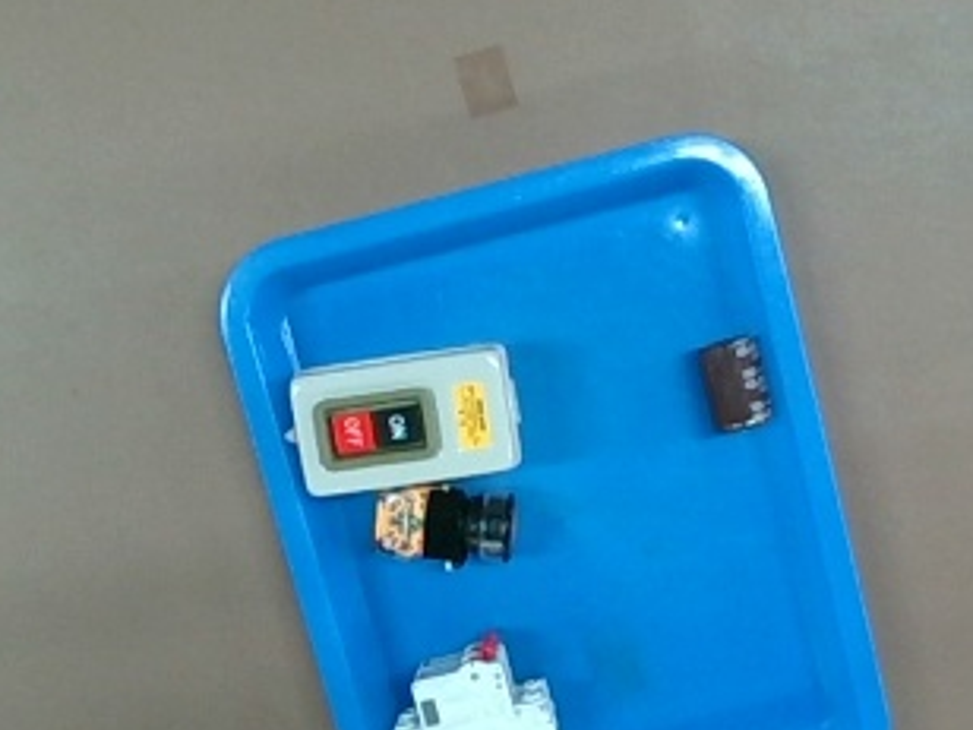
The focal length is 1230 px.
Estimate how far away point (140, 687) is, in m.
0.63
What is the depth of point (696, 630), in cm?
62.3
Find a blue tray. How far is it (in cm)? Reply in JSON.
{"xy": [683, 595], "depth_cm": 62.1}
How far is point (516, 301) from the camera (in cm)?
60.0
